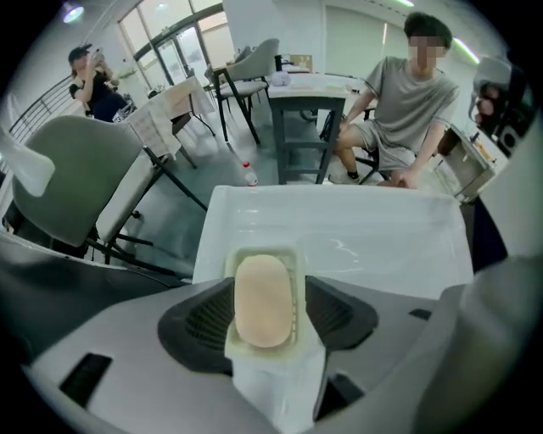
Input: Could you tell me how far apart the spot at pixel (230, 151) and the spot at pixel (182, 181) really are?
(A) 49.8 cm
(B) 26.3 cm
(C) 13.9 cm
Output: A
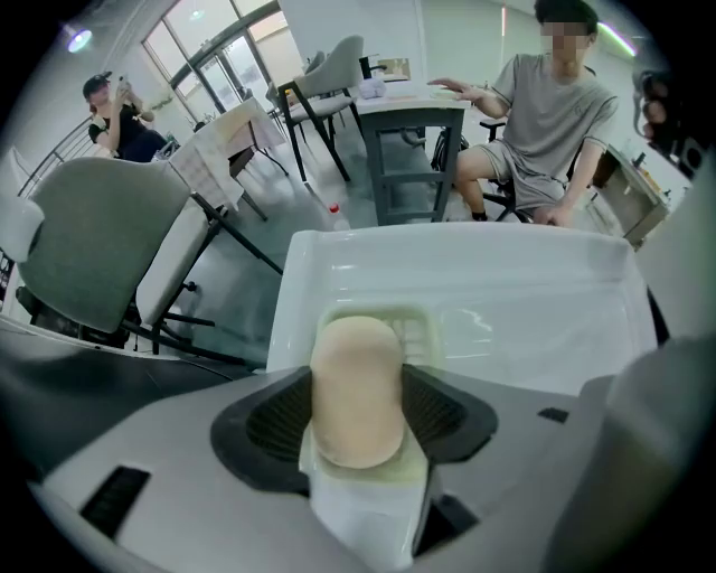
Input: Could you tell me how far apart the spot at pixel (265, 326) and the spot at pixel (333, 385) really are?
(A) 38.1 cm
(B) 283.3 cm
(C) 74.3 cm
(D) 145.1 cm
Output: C
